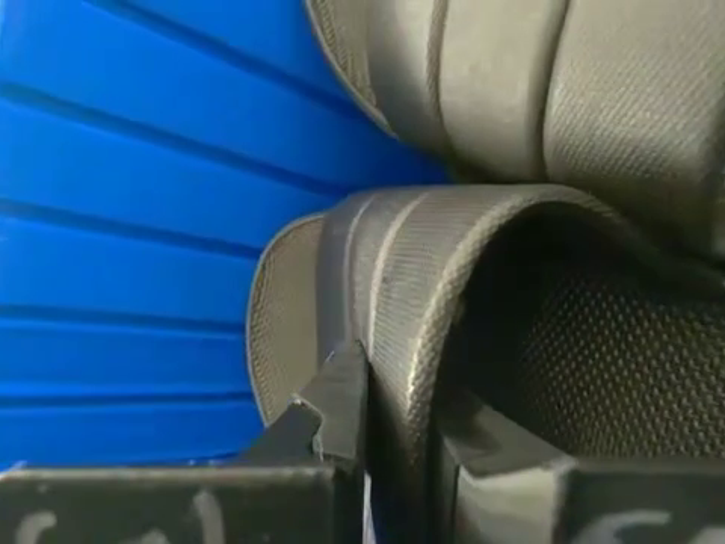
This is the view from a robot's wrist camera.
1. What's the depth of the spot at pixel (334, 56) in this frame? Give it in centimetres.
15.8 centimetres
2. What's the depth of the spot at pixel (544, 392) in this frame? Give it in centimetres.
13.3 centimetres
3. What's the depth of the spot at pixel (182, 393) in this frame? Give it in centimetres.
17.9 centimetres
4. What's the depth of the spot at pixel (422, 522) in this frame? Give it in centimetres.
7.3 centimetres
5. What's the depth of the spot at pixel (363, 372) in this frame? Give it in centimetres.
8.8 centimetres
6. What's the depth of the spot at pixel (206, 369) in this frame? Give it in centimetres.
18.1 centimetres
